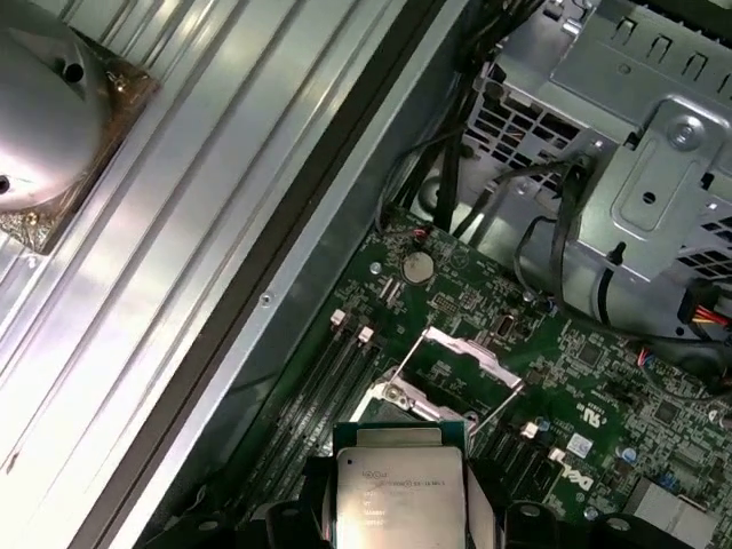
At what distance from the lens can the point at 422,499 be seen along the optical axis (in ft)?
0.463

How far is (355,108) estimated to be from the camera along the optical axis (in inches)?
6.16

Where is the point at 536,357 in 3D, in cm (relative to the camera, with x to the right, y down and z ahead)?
(11.0, 4.9, 29.0)

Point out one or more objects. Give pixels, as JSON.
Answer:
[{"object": "cpu cover", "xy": [471, 353]}]

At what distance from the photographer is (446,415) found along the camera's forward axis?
0.277m

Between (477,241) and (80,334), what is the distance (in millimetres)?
301

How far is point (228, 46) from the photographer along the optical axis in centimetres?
34.7

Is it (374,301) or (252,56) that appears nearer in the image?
(374,301)

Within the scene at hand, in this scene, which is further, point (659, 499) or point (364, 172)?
point (659, 499)

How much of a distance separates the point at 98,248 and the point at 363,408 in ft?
0.766

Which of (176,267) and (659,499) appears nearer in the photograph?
(659,499)

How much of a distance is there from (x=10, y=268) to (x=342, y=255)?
0.866 feet

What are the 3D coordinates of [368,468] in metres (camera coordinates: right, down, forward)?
(0.001, 0.060, 0.144)

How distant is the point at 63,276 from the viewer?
341mm

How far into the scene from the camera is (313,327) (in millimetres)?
298

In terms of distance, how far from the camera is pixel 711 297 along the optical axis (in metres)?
0.249

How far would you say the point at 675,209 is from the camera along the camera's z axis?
8.38 inches

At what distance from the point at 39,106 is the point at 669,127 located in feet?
1.199
